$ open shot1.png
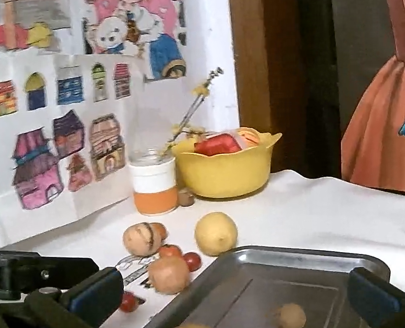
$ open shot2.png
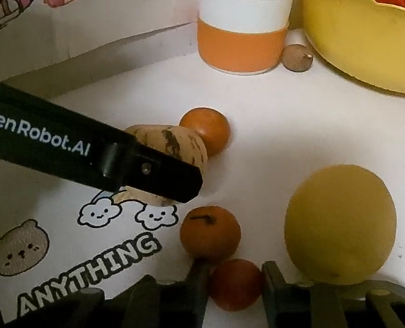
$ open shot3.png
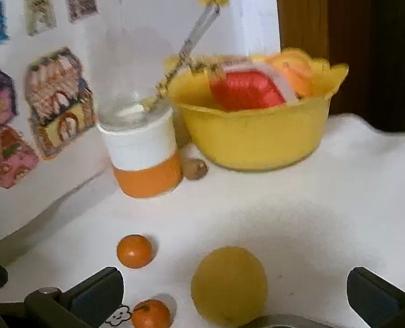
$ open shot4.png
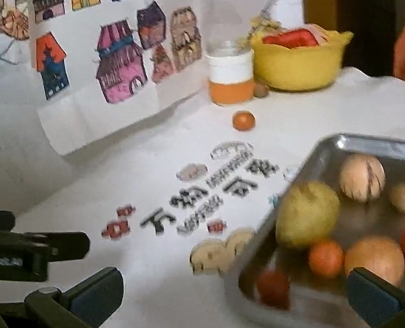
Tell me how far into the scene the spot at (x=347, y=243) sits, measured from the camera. 28.3 cm
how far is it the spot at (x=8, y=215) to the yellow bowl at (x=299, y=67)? 49.5 cm
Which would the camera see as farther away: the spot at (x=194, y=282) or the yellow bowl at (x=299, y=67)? The yellow bowl at (x=299, y=67)
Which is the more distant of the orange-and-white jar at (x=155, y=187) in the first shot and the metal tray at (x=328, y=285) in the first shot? The orange-and-white jar
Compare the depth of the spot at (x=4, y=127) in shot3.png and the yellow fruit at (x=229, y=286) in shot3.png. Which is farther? The spot at (x=4, y=127) in shot3.png
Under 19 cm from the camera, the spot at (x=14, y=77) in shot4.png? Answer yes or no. No
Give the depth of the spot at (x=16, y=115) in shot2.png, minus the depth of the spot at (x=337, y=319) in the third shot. -14.2 cm
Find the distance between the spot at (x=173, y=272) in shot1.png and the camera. 35.1 cm
